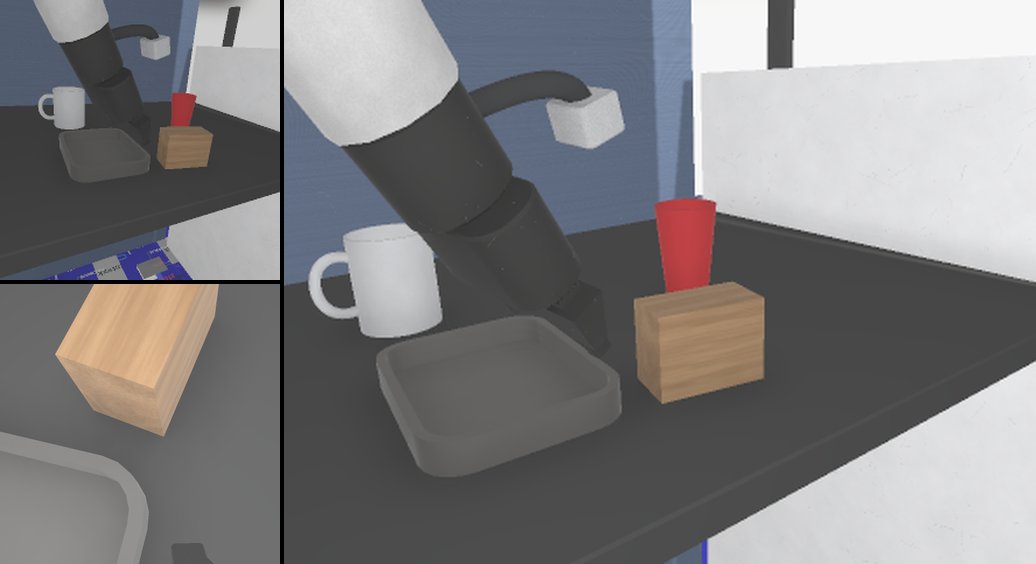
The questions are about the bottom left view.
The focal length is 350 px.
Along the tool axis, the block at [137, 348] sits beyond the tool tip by 4.8 centimetres.
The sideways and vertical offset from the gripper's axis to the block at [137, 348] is 2.5 centimetres right and 6.8 centimetres up.
